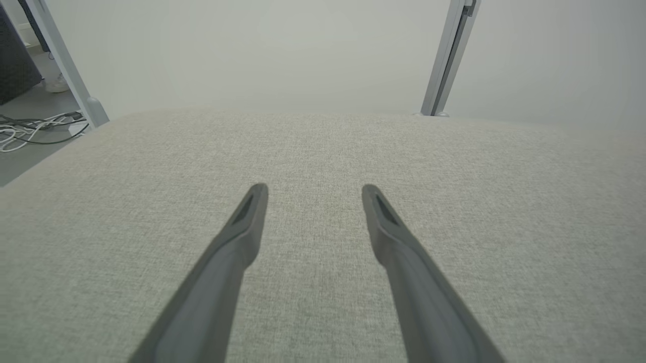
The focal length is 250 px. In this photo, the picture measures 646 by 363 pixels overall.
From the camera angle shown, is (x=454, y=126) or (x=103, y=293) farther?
(x=454, y=126)

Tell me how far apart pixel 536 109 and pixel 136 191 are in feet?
2.844

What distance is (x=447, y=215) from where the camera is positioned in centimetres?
19.8

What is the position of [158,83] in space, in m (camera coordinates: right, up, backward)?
(-0.458, 0.251, -0.674)

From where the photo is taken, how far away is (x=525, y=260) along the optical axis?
0.546 ft

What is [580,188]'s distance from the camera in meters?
0.223

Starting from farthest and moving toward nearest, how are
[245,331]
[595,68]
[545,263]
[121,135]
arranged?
[595,68] → [121,135] → [545,263] → [245,331]

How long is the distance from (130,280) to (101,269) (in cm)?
2.7

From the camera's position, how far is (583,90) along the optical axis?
593 millimetres

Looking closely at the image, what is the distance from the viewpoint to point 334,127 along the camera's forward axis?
33.4 cm

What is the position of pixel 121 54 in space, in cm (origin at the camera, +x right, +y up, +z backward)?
(-53.1, 31.5, -62.8)

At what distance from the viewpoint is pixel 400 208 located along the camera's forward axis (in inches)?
8.04

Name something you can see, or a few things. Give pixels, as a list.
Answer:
- pale shoe (56, 82)

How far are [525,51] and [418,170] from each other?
0.567 metres

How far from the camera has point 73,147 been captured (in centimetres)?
30.7

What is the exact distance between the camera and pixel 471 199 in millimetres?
212

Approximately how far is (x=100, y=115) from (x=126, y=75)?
0.263 m

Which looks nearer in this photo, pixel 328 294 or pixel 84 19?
pixel 328 294
